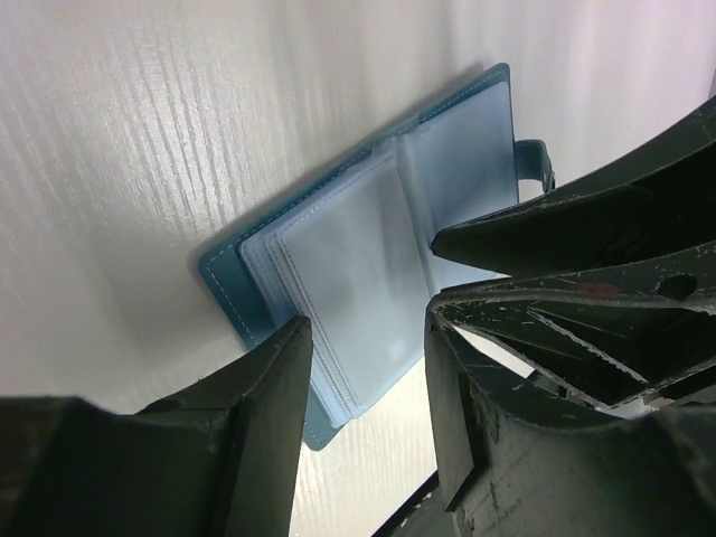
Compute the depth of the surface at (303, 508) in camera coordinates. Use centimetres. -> Roughly 19.3 centimetres.
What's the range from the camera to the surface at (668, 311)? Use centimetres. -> Around 14.2 centimetres.
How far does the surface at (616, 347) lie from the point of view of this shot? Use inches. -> I'd say 6.0 inches.
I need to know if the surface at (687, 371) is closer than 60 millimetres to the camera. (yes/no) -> No.
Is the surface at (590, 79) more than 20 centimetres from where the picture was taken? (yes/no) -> Yes.
